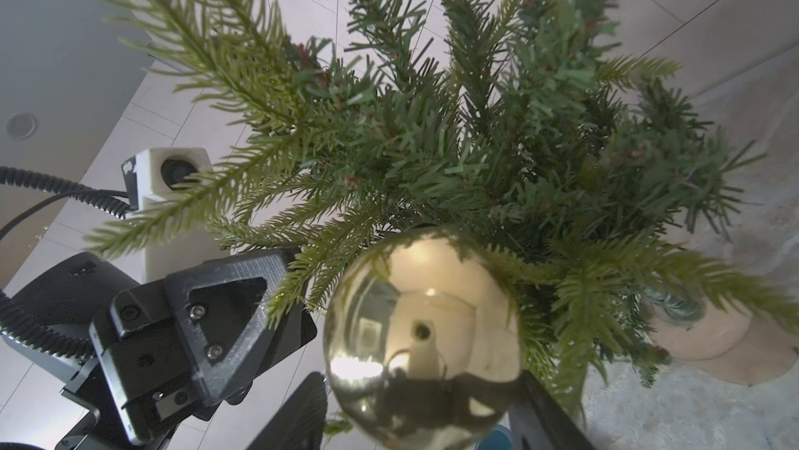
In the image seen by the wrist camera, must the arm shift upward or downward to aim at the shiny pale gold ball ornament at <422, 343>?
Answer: Up
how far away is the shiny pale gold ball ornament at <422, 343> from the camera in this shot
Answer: 7.5 centimeters
